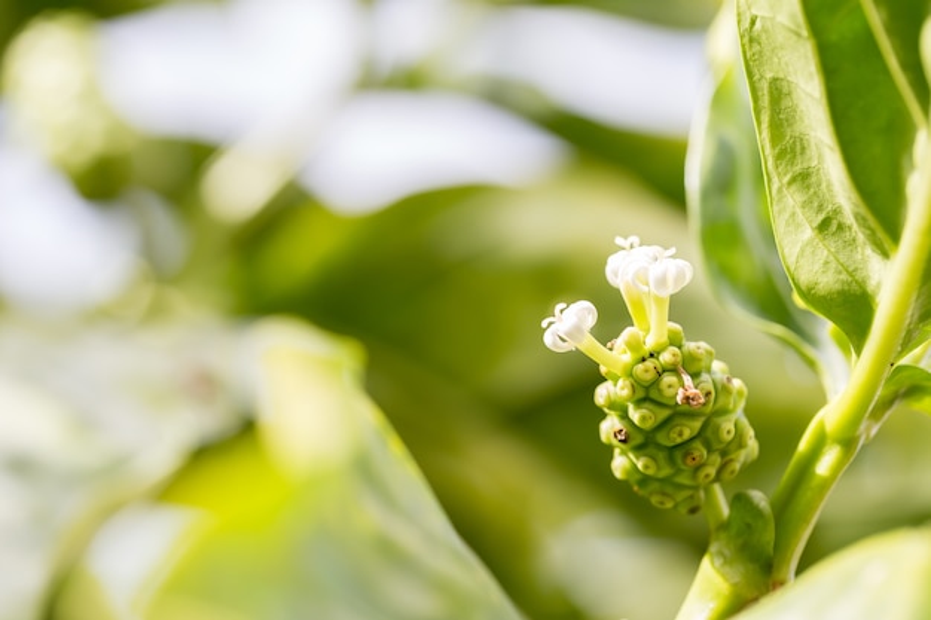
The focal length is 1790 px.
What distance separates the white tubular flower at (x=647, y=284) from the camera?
0.300 meters.

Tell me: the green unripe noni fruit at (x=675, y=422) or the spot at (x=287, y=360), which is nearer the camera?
The green unripe noni fruit at (x=675, y=422).

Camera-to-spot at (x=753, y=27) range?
0.289 meters.

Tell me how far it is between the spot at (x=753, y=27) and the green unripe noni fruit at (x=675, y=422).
0.066 meters.

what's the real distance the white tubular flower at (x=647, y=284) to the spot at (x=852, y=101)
0.045 meters.

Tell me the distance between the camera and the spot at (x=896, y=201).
0.291 meters.

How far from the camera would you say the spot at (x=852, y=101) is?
0.294 meters.

